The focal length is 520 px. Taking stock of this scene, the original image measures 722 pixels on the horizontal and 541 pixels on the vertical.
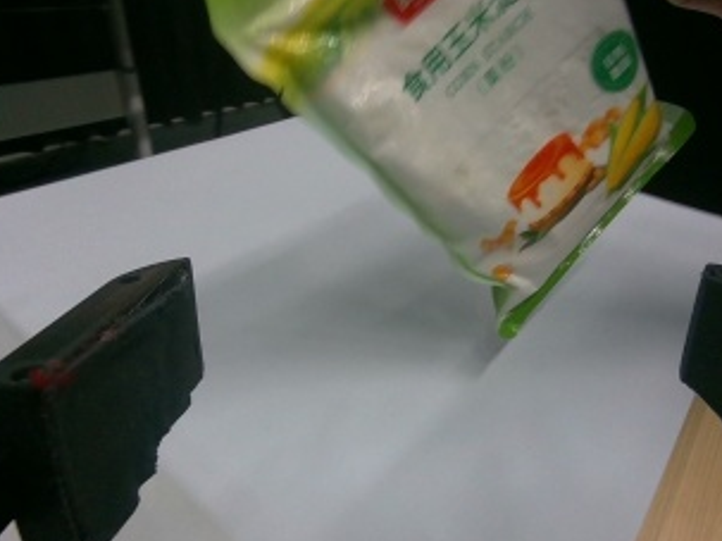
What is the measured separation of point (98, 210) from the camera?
16.98 inches

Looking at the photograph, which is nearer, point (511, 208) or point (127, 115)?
point (511, 208)

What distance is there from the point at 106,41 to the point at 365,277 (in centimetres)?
197.9

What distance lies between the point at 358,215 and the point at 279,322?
0.154 m

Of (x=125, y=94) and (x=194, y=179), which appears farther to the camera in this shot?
(x=125, y=94)

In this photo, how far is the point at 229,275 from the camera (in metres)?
0.362

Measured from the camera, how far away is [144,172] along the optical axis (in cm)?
49.7

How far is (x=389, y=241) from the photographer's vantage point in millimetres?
408

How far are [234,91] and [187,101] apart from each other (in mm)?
266

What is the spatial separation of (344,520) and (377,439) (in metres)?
0.044

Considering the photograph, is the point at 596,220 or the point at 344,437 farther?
the point at 596,220

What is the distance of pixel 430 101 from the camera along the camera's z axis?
21.7 centimetres

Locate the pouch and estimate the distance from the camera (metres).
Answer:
(484, 110), 0.231 metres

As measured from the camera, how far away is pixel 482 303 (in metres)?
0.345

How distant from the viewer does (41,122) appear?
1.636 m

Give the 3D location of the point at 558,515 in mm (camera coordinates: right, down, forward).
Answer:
(86, 107, 220)

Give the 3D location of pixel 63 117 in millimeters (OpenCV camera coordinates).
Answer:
(-939, -483, 1671)

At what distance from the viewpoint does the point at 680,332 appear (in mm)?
327
